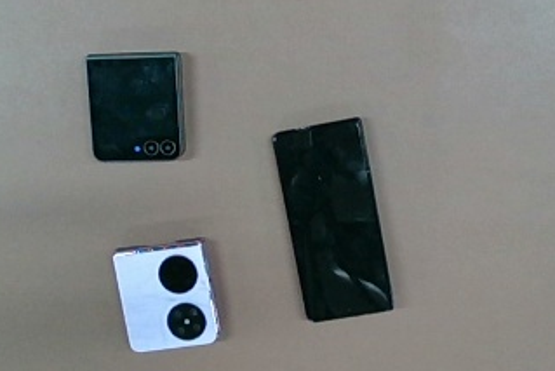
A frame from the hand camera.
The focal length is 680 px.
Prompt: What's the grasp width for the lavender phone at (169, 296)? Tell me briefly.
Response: I'd estimate 7.6 centimeters.

